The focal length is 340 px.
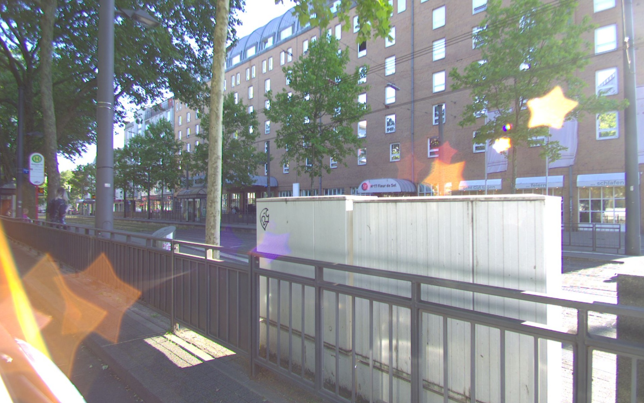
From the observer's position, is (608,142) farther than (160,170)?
No

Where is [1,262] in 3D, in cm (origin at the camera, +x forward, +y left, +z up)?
(914, 880, -163)

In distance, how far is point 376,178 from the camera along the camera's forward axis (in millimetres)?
33710

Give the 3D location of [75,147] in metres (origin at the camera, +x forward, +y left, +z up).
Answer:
(39.04, 28.87, 6.07)

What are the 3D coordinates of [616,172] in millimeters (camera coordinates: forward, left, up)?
(21745, -18627, 1758)

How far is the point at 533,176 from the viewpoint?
80.9 ft

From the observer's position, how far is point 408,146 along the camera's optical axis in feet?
103

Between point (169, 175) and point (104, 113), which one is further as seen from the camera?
point (169, 175)

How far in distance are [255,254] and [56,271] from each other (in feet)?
19.1

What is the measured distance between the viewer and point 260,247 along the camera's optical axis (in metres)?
14.2

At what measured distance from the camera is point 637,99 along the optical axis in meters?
11.7

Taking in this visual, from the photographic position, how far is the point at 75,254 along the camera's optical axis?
646 cm

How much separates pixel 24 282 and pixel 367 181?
26795 millimetres

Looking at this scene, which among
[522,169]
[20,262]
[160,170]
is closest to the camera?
[20,262]

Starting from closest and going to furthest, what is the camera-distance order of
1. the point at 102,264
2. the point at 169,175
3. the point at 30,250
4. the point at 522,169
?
the point at 102,264, the point at 30,250, the point at 522,169, the point at 169,175

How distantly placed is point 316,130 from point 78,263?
17497 mm

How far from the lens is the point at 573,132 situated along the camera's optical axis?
19.4 metres

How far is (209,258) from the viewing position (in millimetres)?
9589

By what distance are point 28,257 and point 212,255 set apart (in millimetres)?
4960

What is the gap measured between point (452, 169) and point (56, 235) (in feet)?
89.4

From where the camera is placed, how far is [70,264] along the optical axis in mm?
6810

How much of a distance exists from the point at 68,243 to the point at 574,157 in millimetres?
23129

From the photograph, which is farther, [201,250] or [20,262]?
[201,250]
